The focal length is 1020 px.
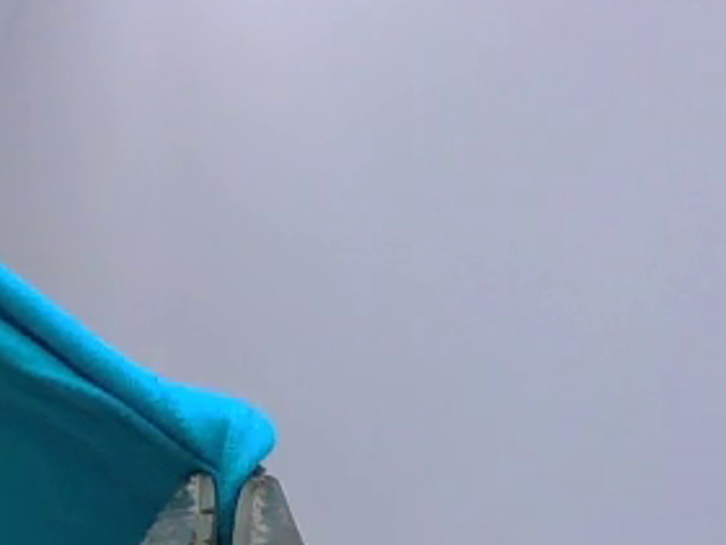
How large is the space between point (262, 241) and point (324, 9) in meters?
0.203

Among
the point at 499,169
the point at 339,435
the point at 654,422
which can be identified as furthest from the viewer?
the point at 339,435

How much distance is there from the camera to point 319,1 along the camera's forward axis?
88.4 centimetres

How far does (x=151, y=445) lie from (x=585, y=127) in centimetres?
65.8

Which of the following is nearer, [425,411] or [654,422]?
[654,422]

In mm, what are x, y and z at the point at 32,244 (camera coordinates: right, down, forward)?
(-345, -30, 1040)

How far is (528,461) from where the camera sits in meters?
0.776

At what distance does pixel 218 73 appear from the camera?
0.936 meters

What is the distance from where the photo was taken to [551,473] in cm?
76.7

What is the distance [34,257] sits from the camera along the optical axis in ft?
3.411

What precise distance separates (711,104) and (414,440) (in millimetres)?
331

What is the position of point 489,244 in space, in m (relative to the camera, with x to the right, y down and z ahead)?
(0.096, -0.021, 0.799)

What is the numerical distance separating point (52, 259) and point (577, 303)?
1.785 feet

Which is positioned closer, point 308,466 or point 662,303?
point 662,303

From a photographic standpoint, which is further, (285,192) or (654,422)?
(285,192)

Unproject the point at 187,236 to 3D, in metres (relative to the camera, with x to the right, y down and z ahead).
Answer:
(-0.165, -0.033, 0.947)

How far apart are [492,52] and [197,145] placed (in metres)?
0.290

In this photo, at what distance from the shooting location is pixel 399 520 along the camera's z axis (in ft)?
2.720

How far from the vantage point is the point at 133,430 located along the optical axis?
0.151 metres

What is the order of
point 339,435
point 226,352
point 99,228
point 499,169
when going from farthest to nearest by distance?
point 99,228, point 226,352, point 339,435, point 499,169

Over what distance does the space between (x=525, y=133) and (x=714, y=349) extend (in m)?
0.209

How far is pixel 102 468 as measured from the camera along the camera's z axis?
0.518ft

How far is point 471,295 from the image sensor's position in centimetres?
80.5
